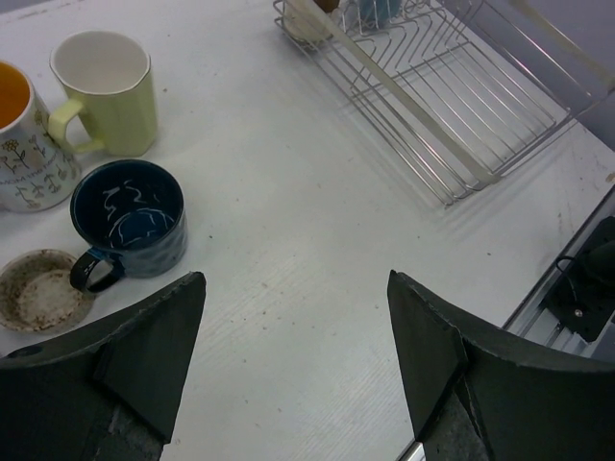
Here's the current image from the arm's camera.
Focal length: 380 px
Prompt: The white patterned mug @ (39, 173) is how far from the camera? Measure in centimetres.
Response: 34 centimetres

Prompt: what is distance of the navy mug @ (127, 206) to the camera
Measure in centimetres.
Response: 36 centimetres

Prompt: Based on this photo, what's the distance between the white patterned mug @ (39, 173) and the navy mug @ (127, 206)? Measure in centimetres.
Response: 8 centimetres

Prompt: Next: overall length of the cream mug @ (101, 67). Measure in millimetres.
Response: 110 millimetres

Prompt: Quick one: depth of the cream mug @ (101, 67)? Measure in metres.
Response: 0.35 metres

